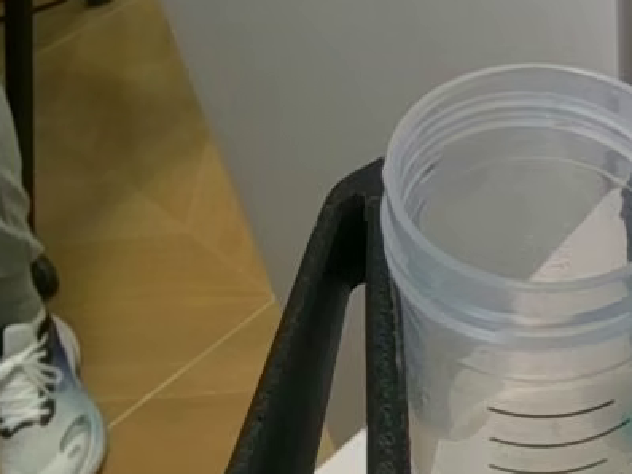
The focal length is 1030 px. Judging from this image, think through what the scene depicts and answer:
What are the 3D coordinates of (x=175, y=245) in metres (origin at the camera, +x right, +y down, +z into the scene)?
(-0.197, 0.013, 1.527)

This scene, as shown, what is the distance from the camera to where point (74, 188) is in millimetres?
1695

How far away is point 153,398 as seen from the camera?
1.326 m

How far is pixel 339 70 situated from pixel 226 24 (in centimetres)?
12.6

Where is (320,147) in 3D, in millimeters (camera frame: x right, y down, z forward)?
(5, -54, 624)

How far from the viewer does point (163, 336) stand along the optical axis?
1404mm

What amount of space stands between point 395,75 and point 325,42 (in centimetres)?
6.1

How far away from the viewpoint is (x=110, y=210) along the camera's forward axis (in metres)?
1.629

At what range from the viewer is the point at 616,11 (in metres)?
0.313

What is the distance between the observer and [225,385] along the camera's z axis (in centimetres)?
131.0

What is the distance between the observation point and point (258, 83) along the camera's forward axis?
0.653m

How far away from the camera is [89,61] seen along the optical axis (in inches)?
77.32

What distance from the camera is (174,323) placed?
1.414 metres

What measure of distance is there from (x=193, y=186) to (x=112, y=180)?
151 millimetres

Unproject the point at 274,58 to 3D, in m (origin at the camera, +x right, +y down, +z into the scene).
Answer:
(-0.022, -0.104, 0.605)
